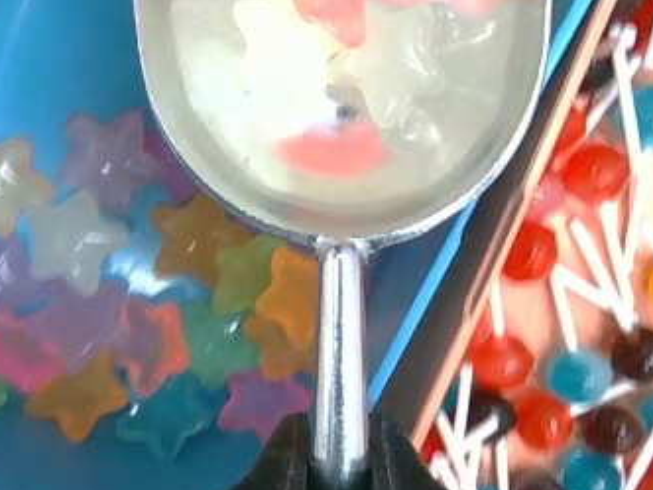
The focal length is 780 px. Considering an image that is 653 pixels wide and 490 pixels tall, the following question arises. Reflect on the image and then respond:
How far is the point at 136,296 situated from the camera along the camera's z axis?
171mm

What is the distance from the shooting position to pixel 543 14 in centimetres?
12.4

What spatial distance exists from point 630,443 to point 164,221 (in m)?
0.119

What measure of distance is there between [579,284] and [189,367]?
0.296 feet

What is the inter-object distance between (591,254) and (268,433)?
0.276 ft

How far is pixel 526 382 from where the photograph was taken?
180 mm

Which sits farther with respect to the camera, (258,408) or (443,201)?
(258,408)

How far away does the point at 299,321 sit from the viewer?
0.545 ft

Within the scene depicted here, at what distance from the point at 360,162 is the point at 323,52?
0.059 feet

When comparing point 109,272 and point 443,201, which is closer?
point 443,201

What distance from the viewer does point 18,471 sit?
156 millimetres

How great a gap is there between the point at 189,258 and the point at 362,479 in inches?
2.88

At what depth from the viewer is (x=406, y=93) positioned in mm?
127

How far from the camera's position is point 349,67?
12.6cm

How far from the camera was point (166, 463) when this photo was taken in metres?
0.172

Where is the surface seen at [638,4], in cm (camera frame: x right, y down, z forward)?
(6.3, -4.8, 15.9)

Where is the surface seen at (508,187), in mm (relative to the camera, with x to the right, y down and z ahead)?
(33, -10, 141)

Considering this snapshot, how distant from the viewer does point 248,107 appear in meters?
0.127

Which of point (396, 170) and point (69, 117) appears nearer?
point (396, 170)

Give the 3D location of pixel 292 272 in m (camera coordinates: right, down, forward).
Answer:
(-0.007, 0.006, 0.165)

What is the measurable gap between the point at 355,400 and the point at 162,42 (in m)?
0.063
